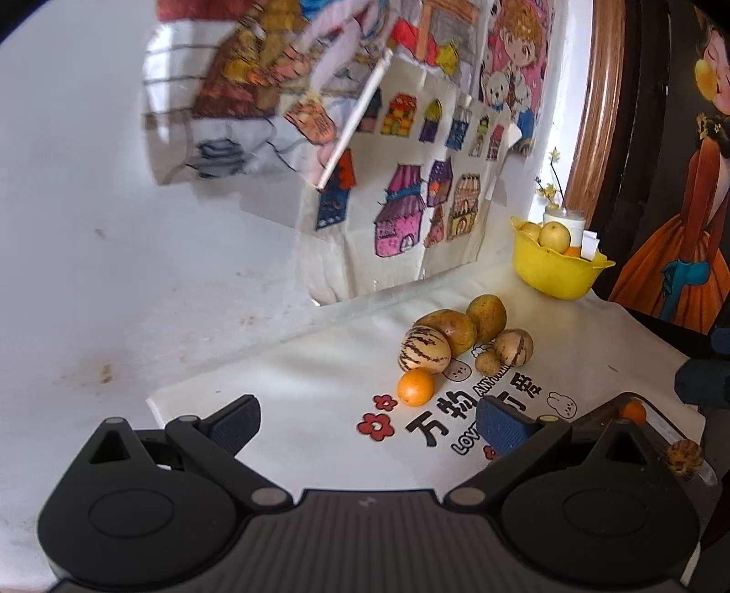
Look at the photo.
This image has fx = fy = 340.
what is distance of the small orange fruit to the camera
a. 8.0 centimeters b. 29.4 centimeters c. 15.3 centimeters d. 4.1 centimeters
=> b.
what is distance of the yellow bowl to the camera
a. 105.4 centimeters b. 51.1 centimeters
=> b.
what is distance of the striped melon to the camera
a. 31.4 centimeters b. 44.9 centimeters
=> a.
Can the hand, opened 8 centimeters, get around the striped melon?
a. Yes b. No
=> a.
